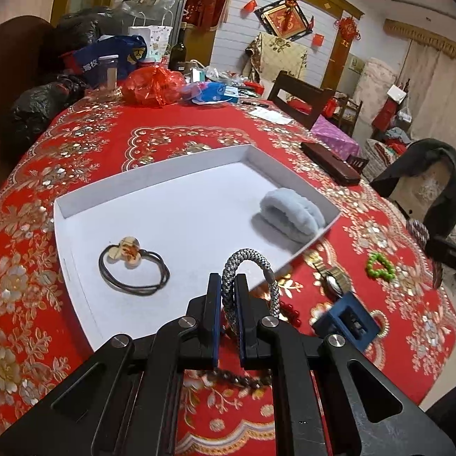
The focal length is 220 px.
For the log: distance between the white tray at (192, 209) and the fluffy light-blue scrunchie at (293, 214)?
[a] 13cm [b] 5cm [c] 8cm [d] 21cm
a

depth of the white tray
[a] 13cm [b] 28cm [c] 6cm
b

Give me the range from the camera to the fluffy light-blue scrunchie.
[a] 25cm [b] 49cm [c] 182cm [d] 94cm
a

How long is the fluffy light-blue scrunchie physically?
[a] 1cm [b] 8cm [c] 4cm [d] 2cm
b

